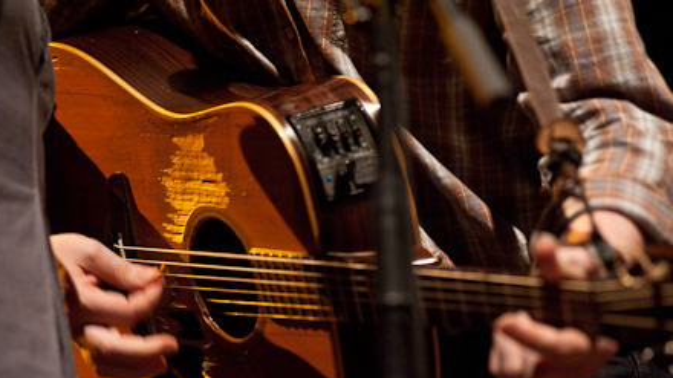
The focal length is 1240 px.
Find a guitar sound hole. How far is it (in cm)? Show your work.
Position in the image: (225, 279)
Edge pixels: (208, 221), (242, 337)
Apparent size = √((242 − 208)² + (337 − 221)²) = 121 px
True size ≈ 10.0 cm
Distance from the camera = focal length × true size / apparent size = 1240 × 10.0 / 121 = 102.5 cm
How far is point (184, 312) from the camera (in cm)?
105.4
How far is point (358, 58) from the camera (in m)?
1.050
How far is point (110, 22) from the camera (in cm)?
121.4
